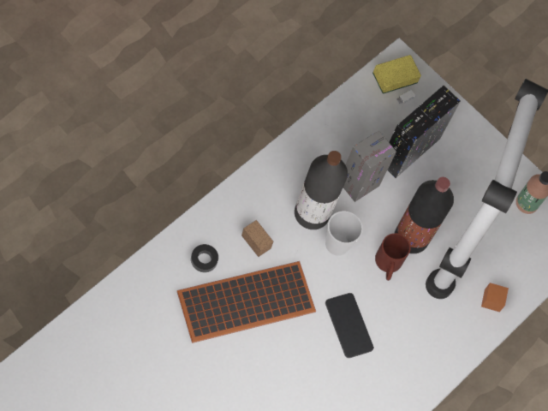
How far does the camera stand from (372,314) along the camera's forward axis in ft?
10.558

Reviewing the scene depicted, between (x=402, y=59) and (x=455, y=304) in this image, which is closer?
(x=455, y=304)

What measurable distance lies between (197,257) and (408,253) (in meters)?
0.493

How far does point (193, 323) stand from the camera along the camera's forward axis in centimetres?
313.1

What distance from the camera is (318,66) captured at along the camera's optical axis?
4.206m

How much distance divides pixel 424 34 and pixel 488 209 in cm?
154.0

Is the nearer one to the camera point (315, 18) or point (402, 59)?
point (402, 59)

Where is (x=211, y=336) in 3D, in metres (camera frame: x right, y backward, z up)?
(-0.142, -3.128, -0.298)

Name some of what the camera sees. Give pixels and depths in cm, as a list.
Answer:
- cup (342, 232): 327.7 cm
- phone (349, 325): 319.0 cm

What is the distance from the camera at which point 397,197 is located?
132.02 inches

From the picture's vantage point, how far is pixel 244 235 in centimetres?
323.6

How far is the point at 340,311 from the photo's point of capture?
3202mm

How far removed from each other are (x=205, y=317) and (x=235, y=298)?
0.086 m

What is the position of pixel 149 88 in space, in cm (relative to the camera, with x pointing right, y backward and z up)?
(-37.2, -409.5, 34.9)

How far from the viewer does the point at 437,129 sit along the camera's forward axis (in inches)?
130.30

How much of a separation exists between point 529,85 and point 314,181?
51.9 centimetres

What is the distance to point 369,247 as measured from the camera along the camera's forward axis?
3.287 metres

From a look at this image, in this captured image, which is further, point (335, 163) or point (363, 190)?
point (363, 190)
